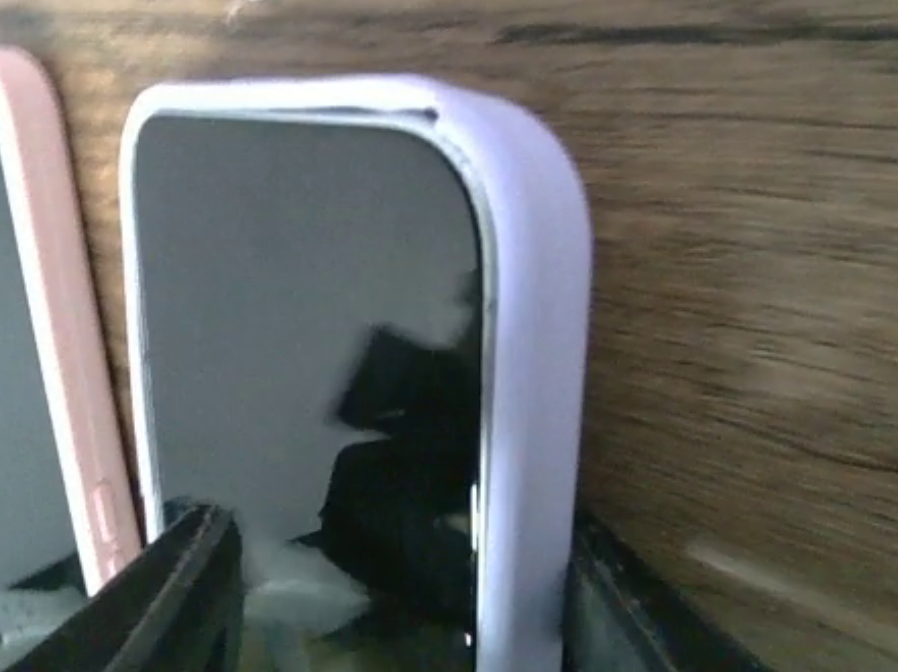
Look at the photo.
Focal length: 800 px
What's the distance to the white phone case at column 520, row 178 from the camera position? Answer in a sentence.
It's roughly 2.9 in from the lens.
Which way is the white phone case at column 520, row 178 from the gripper, left or right? Answer in a sentence.
For the white phone case at column 520, row 178, it's right.
Tell me whether the hand should shift up or down, as the wrist camera sees it, to point at the white phone case at column 520, row 178. Tell me briefly.
Up in the wrist-cam view.
